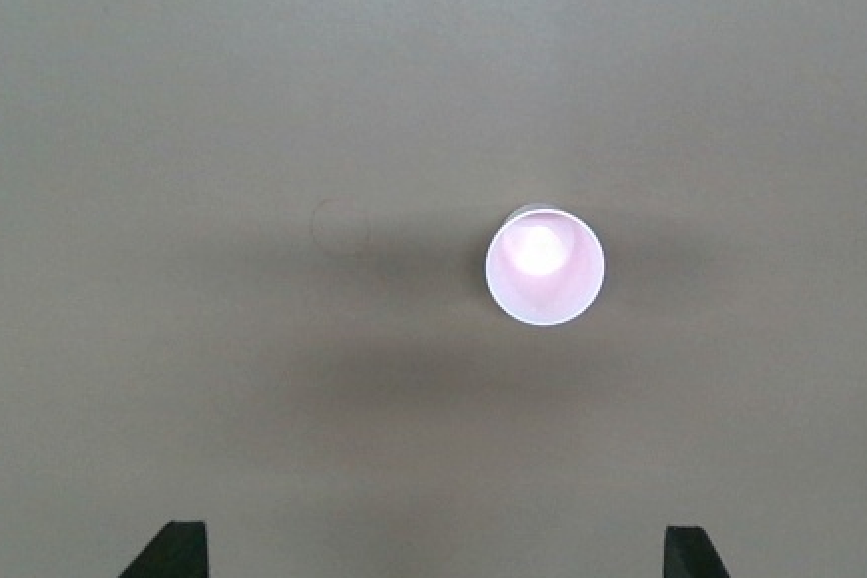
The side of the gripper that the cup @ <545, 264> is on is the right.
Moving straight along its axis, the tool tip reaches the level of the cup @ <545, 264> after 39.8 cm.
